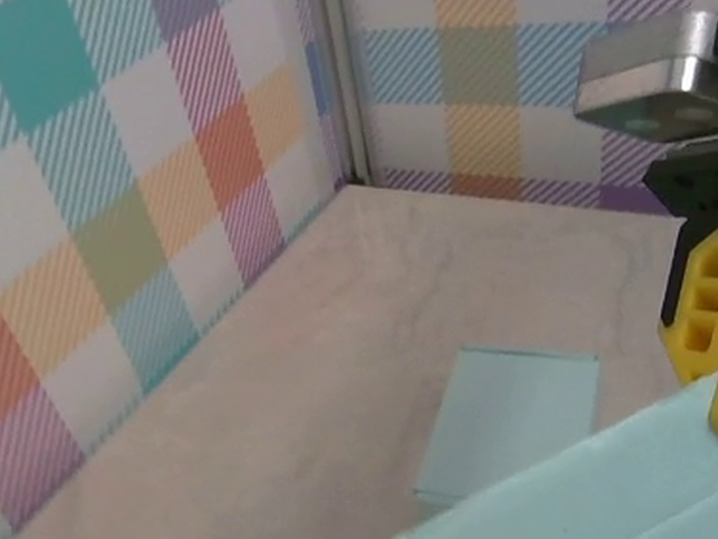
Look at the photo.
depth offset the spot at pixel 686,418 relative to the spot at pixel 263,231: -60.4 centimeters
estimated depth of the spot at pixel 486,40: 84.0 centimeters
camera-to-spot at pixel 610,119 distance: 24.5 centimeters
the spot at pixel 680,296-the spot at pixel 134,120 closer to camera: The spot at pixel 680,296
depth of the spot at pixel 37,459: 58.6 centimeters
